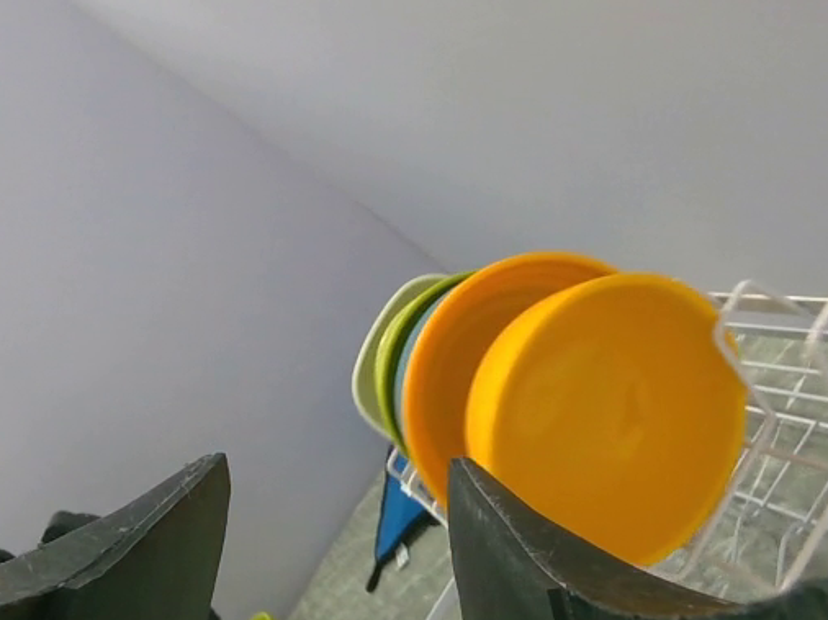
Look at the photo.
- Estimate the left/right move needed to align the gripper with the rack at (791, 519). Answer in inches.
- 11.2 inches right.
- After going 7 inches forward, am I still short of the rack? Answer yes or no.
- No.
